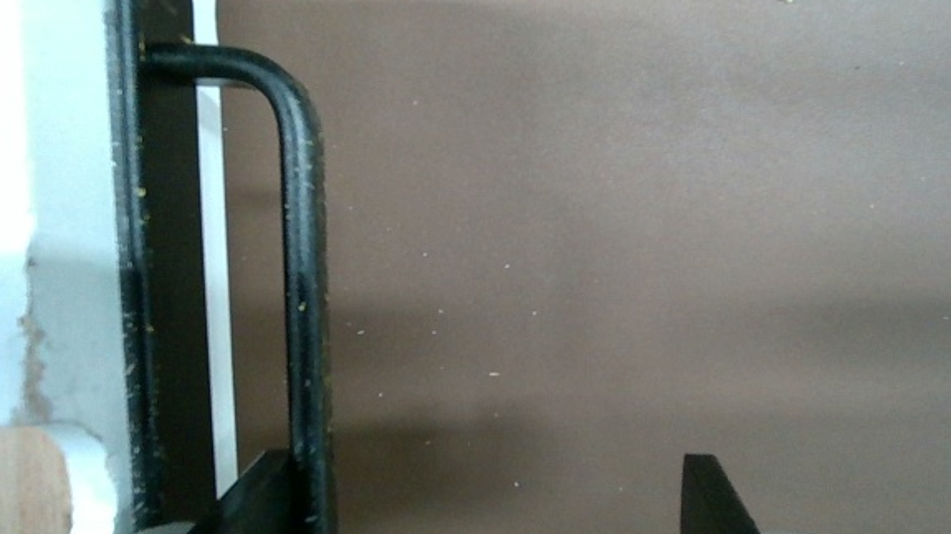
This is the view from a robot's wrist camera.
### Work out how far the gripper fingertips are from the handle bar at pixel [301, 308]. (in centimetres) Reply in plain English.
Distance from the fingertips to the handle bar at pixel [301, 308]: 7.1 centimetres.

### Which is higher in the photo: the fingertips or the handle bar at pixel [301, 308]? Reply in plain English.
In the photo, the handle bar at pixel [301, 308] appears higher than the fingertips.

